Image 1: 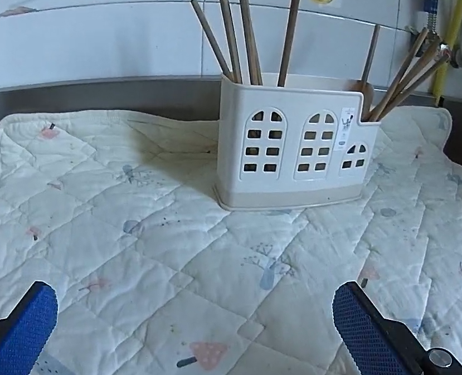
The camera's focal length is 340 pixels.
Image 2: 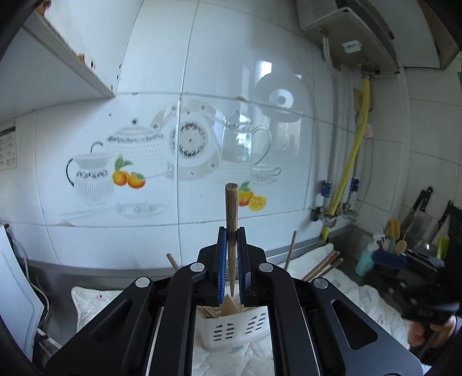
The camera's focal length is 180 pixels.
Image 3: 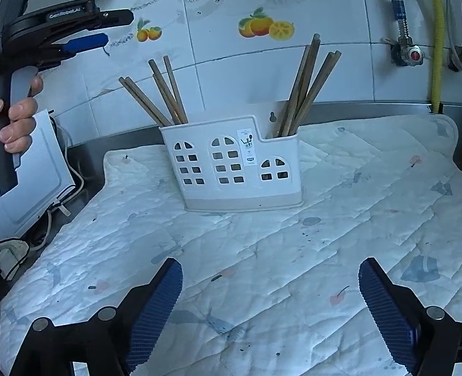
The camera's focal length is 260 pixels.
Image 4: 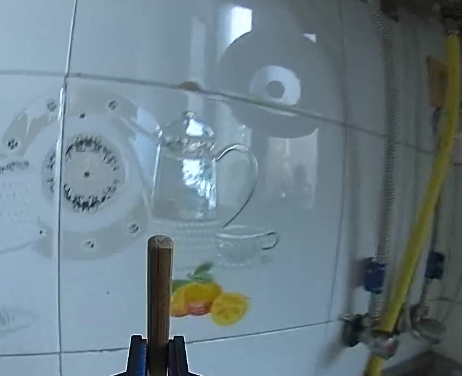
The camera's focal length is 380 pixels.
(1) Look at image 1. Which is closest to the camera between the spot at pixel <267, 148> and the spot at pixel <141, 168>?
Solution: the spot at pixel <267, 148>
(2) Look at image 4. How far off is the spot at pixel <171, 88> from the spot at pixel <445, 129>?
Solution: 36.3 cm
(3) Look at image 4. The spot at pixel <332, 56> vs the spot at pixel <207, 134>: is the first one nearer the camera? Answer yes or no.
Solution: no
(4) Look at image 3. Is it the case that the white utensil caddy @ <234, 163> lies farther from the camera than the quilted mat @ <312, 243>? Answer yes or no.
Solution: yes
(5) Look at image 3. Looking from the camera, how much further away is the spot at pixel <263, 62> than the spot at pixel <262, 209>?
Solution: 5.7 cm
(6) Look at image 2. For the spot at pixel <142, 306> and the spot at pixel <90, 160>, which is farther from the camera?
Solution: the spot at pixel <90, 160>
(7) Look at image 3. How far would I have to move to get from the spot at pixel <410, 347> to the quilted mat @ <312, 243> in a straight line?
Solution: 24.2 cm
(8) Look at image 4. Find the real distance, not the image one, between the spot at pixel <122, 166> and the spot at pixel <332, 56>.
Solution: 30.3 cm
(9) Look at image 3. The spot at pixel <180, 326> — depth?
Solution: 22.9 cm
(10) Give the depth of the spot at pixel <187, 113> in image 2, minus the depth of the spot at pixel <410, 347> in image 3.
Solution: 24.4 cm
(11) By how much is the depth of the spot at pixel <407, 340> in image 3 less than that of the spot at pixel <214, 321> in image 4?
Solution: 32.7 cm
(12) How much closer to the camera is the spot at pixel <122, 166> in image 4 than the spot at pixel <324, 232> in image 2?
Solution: 19.4 cm
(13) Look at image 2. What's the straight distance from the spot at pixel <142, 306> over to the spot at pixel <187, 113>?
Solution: 30.9 cm
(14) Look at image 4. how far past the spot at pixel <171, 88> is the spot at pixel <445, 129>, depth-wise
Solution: 10.8 cm
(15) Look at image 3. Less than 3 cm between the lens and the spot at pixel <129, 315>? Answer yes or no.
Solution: no
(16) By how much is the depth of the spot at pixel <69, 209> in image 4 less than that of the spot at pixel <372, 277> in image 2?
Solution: 11.3 cm
